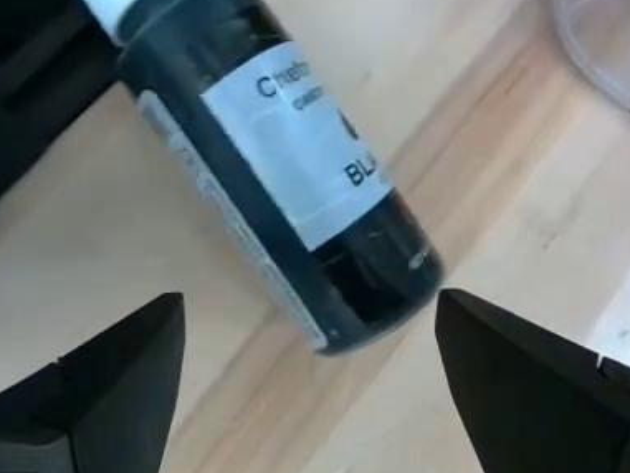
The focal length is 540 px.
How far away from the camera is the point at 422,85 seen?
0.493 ft

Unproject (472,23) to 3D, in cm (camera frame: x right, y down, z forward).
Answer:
(4.4, -6.1, 15.6)

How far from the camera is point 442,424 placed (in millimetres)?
146

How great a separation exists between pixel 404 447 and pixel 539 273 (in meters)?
0.06

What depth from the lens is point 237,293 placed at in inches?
5.21

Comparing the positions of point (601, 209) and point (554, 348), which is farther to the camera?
point (601, 209)

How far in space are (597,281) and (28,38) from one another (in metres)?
0.16

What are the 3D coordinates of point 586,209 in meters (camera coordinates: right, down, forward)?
(0.079, -0.008, 0.163)

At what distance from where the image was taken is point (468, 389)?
3.79 inches

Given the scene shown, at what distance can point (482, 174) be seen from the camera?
0.505 ft

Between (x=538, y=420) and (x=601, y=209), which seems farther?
(x=601, y=209)

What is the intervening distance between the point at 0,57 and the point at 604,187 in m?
0.17

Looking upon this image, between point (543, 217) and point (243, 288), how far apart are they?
0.290 feet

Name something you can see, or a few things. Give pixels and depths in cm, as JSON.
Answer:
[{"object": "black bottle", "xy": [276, 167], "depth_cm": 10.3}]

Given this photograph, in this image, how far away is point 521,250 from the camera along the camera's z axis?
0.16m

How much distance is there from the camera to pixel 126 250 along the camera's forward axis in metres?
0.12

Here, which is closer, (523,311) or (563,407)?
(563,407)

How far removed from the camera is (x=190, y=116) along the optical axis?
4.02 inches
